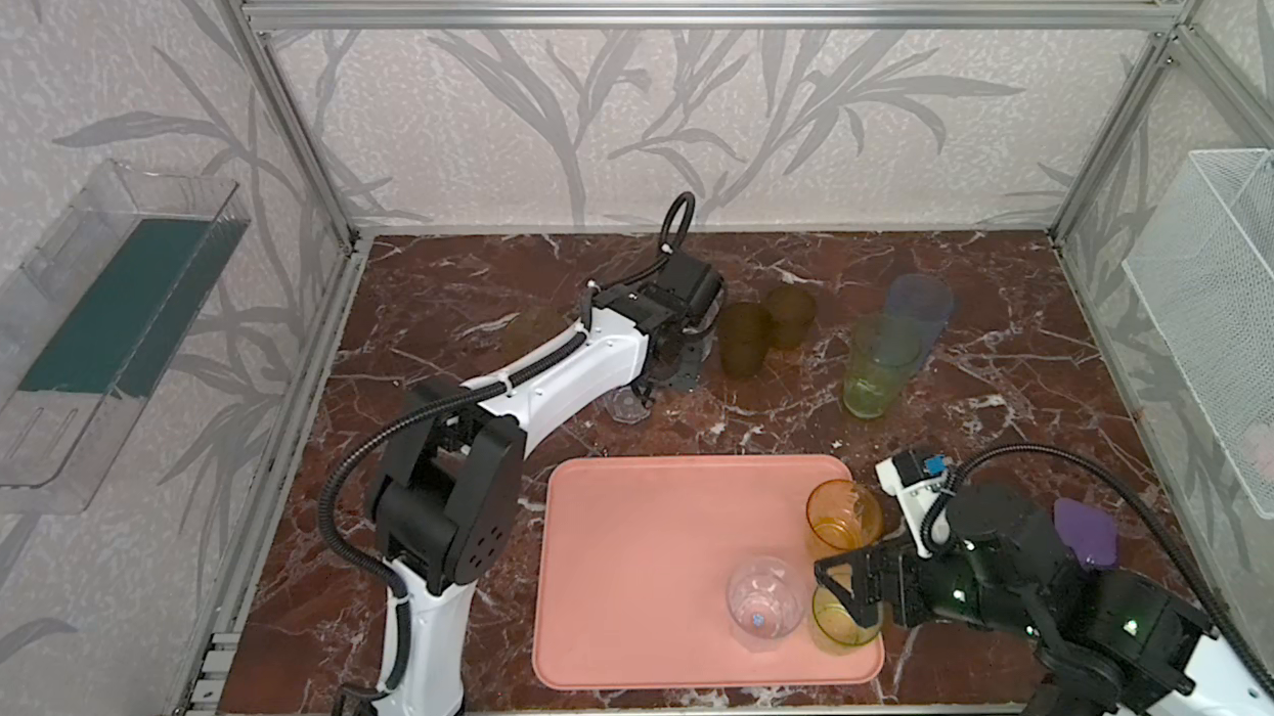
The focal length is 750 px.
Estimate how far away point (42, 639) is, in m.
0.687
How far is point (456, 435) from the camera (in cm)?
56.8
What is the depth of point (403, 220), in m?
1.266
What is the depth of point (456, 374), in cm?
106.3
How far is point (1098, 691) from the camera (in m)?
0.524
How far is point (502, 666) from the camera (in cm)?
81.8
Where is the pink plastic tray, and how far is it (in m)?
(630, 592), 0.856 m
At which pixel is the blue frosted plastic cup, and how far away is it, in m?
(918, 309), 1.007 m
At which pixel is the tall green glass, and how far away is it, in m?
(880, 356), 0.940 m
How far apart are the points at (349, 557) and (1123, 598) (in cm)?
54.4
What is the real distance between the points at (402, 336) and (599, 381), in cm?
58.3
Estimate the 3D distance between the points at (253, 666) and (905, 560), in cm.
70.4
